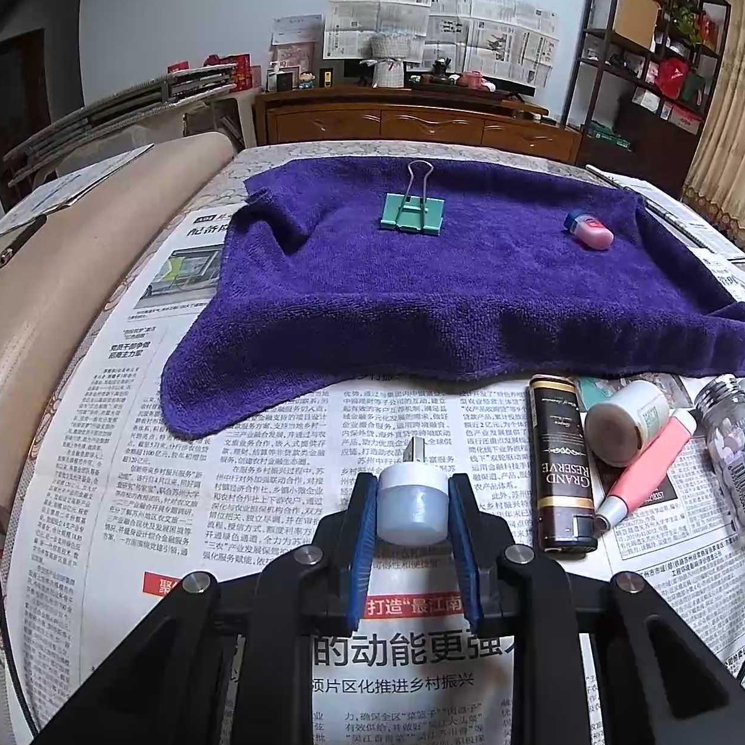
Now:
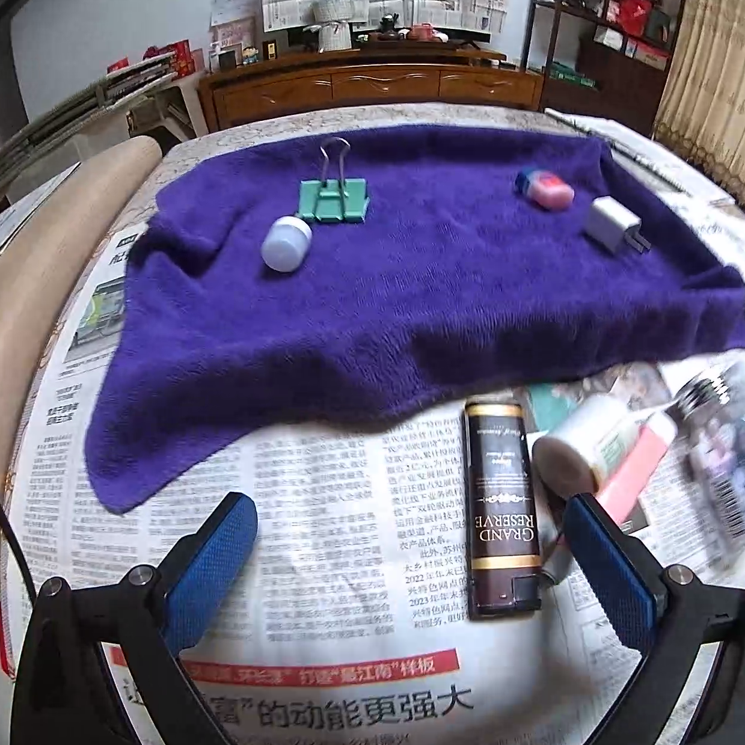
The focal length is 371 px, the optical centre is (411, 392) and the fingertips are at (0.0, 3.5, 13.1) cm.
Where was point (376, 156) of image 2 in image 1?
[448, 184]
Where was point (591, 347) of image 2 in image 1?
[630, 350]
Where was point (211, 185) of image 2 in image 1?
[300, 182]
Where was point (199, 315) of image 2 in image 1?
[293, 282]
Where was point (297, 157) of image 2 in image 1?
[378, 174]
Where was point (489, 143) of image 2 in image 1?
[543, 186]
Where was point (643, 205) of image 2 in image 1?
[671, 253]
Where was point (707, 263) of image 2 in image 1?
[724, 302]
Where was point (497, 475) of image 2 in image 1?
[559, 433]
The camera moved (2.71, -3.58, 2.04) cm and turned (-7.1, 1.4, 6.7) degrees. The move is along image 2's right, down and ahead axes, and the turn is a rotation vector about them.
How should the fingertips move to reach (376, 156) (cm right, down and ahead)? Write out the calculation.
In image 1: (448, 184)
Lens distortion: too large to triangulate
Estimated depth ~ 23.8 cm
Right of the camera ~ -2.6 cm
Down from the camera ~ -17.8 cm
From the fingertips = (right, down, depth) - fingertips = (-2.6, -17.8, 23.8) - (0.0, 3.5, 13.1) = (-2.6, -21.3, 10.7) cm
Is that point where the fingertips would close? no
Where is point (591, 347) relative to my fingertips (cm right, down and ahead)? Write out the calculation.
In image 1: (630, 350)
Lens distortion: too large to triangulate
Estimated depth ~ 13.8 cm
Right of the camera ~ 7.4 cm
Down from the camera ~ -1.8 cm
From the fingertips = (right, down, depth) - fingertips = (7.4, -1.8, 13.8) - (0.0, 3.5, 13.1) = (7.4, -5.3, 0.7) cm
Is that point where the fingertips would close? no
